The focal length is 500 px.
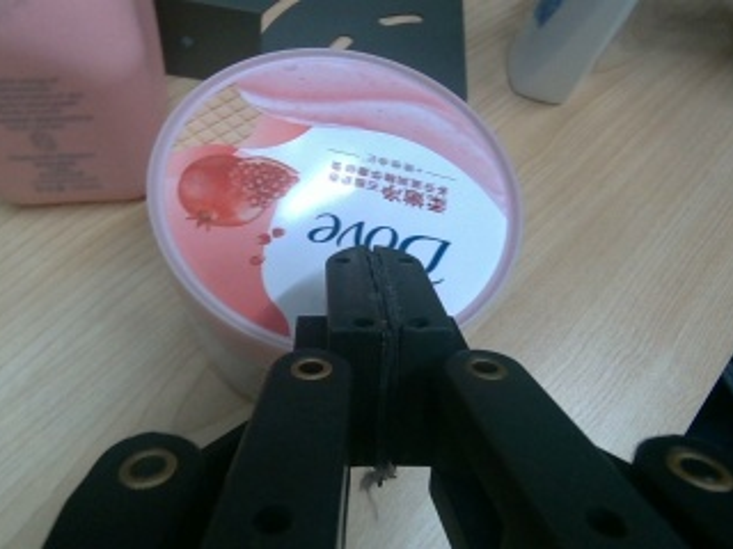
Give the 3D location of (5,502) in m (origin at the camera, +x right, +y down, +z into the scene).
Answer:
(-0.108, 0.068, 0.139)

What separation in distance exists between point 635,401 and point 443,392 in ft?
0.498

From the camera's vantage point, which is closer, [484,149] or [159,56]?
[484,149]

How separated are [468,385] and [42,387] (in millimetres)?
148

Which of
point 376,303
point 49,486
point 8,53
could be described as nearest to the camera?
point 376,303

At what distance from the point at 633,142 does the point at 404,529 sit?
8.53 inches

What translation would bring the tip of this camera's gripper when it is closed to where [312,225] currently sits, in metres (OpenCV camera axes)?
(-0.012, -0.019, 0.003)

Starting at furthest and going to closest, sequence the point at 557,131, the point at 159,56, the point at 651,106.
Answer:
the point at 651,106, the point at 557,131, the point at 159,56

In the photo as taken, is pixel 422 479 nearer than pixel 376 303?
No

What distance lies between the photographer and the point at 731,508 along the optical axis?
0.055 meters

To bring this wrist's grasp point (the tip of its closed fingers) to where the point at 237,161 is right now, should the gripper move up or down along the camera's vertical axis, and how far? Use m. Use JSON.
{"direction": "up", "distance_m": 0.035}

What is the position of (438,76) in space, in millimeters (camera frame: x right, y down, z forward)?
(36, -100, 255)

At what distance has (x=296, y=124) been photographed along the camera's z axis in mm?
130

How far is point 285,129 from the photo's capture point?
0.128 m

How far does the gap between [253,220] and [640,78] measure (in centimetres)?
26.6

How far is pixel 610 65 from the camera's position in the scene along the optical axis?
11.33 inches

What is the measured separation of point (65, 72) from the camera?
0.130 m

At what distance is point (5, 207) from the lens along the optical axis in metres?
0.180

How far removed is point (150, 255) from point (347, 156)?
97mm

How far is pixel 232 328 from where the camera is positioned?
98mm

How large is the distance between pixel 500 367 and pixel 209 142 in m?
0.085

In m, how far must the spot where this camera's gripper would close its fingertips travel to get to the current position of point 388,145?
0.047

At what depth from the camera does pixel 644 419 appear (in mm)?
192

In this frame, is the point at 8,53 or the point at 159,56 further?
the point at 159,56

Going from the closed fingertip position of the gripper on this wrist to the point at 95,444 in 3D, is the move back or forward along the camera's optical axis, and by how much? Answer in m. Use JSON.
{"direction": "forward", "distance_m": 0.036}

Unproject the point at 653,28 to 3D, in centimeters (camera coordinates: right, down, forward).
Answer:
(17.1, -14.8, 31.2)

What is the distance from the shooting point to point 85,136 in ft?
0.497
